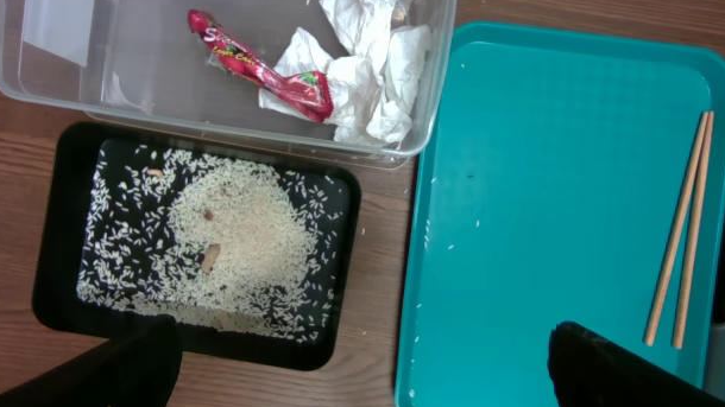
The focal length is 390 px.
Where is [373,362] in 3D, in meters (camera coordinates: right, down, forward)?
(0.011, 0.159, 0.386)

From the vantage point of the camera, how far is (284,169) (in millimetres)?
377

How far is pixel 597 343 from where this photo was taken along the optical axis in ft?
0.258

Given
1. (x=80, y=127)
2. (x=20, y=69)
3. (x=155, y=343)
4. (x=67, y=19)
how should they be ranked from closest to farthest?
(x=155, y=343), (x=20, y=69), (x=67, y=19), (x=80, y=127)

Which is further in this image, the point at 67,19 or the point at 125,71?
the point at 125,71

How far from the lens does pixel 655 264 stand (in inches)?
15.18

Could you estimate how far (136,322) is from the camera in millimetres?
378

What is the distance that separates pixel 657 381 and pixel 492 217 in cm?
32.9

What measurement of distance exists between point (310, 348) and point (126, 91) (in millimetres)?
308

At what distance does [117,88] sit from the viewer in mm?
371

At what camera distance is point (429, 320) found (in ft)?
1.261

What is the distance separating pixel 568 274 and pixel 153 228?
0.413 metres

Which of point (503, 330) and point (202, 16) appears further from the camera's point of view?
point (503, 330)

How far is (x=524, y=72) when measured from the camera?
379 millimetres

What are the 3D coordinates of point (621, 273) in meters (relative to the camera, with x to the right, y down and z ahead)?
(0.262, 0.071, 0.385)

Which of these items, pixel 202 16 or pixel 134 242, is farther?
pixel 134 242

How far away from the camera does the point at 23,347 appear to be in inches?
14.94

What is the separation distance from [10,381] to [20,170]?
207 mm

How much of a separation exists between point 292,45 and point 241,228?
0.590ft

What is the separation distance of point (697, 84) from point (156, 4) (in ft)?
1.787

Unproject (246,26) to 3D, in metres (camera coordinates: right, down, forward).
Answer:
(-0.113, -0.172, 0.374)

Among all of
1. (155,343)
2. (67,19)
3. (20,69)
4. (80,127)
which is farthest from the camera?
(80,127)

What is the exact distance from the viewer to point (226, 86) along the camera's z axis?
1.231ft
